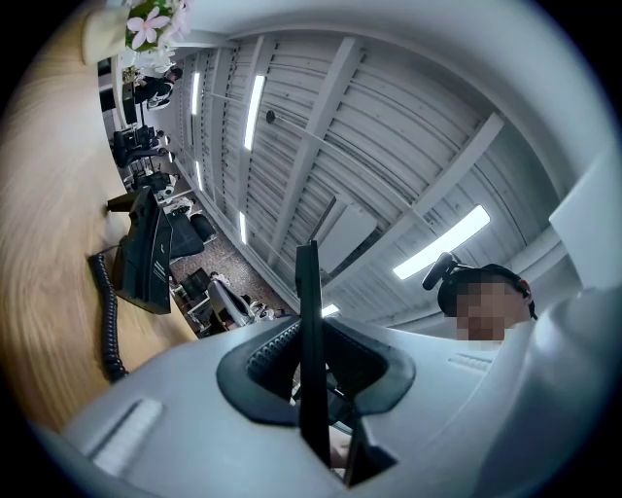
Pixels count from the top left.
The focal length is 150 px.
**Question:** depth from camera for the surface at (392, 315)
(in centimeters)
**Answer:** I'd estimate 265 centimeters.

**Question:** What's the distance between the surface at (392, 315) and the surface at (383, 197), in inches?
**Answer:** 92 inches

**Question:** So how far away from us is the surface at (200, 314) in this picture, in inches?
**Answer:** That's 106 inches.

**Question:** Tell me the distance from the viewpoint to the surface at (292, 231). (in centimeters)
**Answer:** Somewhere near 327 centimeters.

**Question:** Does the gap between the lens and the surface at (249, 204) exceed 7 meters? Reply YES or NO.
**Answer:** NO

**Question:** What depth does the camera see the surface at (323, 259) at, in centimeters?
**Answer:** About 266 centimeters.

